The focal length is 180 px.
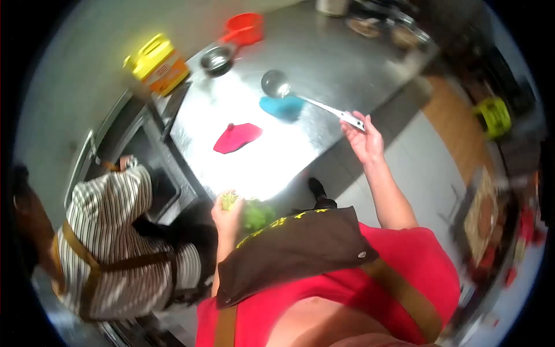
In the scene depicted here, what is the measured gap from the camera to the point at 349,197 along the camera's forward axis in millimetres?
1227

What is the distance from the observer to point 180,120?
2.001ft

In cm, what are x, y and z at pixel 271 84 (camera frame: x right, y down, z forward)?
(-2.9, -26.8, 43.9)

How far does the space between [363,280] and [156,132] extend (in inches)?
33.51

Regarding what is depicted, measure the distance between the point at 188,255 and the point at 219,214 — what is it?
26.9cm

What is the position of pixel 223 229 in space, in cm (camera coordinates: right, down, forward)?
(-13.2, 10.8, 37.8)

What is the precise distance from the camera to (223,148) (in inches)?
23.15

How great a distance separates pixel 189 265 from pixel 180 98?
2.201ft

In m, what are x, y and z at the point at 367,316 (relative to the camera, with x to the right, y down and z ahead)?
(0.086, 0.134, 0.123)

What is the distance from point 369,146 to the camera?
1.255 feet

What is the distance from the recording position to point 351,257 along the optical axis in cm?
20.6

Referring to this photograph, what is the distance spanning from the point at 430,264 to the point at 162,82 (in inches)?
38.17

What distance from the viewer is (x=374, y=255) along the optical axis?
19.1cm

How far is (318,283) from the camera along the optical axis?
18.3cm

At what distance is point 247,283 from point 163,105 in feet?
2.62

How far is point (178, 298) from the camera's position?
0.42 m

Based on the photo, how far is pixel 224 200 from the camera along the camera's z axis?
0.39 meters
